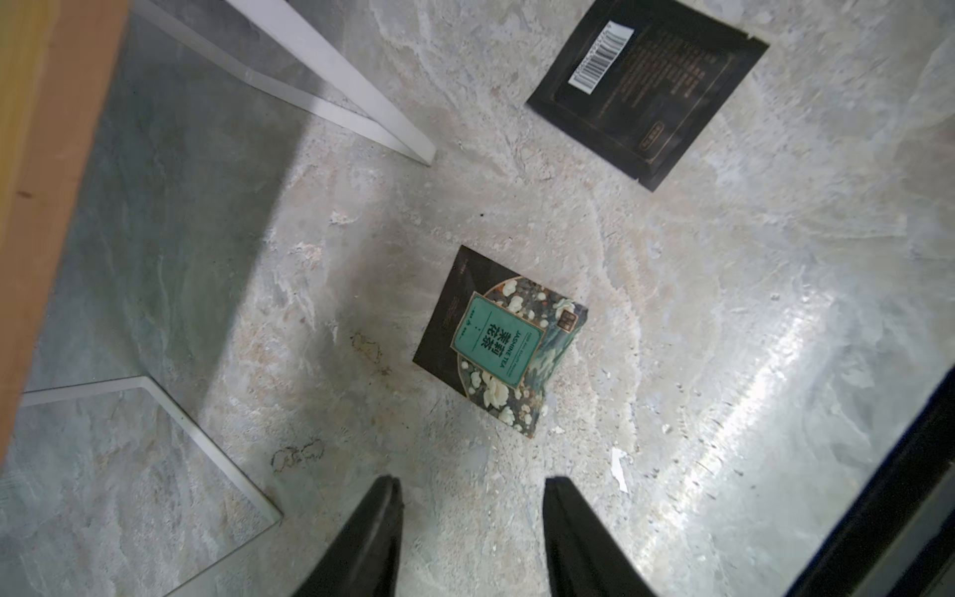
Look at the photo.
(1) Give the pixel coordinates of the jasmine bag. Not visible? Then just say "n/a".
Solution: x=499, y=340
(2) Where in the image do you see a barcode bag, and how far from the camera (in mm)? Not visible? Then just say "n/a".
Solution: x=645, y=86, 181mm
